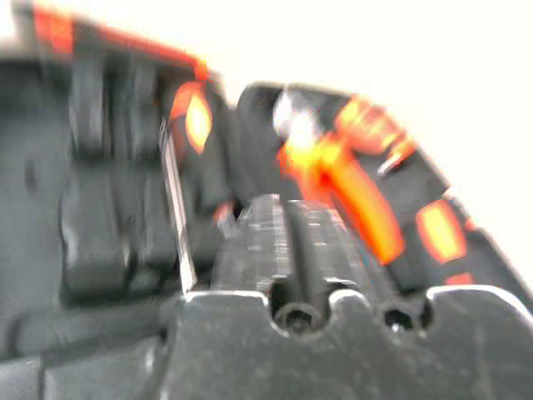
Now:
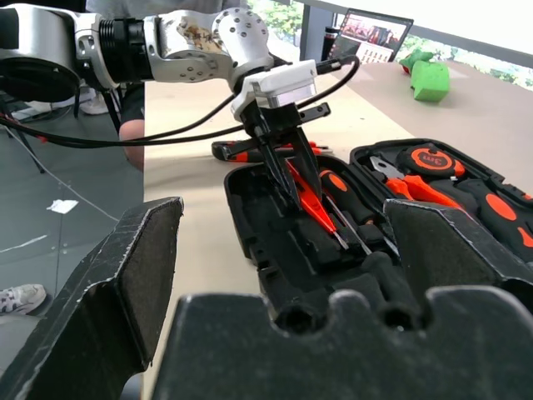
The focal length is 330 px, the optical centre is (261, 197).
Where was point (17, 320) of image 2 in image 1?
out of view
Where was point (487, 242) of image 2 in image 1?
on the gripper
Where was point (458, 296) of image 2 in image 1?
on the gripper
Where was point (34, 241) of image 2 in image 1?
out of view
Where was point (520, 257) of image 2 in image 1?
hidden
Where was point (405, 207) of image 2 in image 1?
on the gripper
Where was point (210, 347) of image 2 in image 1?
on the gripper
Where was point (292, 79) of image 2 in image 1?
out of view
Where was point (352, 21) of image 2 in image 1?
out of view
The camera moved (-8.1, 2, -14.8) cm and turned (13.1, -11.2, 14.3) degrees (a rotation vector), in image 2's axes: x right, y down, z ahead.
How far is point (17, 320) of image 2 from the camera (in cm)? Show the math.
In image 1: out of view, so can't triangulate
Depth by eye ≈ 34.4 cm
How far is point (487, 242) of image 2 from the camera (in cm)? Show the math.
In image 1: it moves with the camera, so can't triangulate
Depth by eye ≈ 6.5 cm
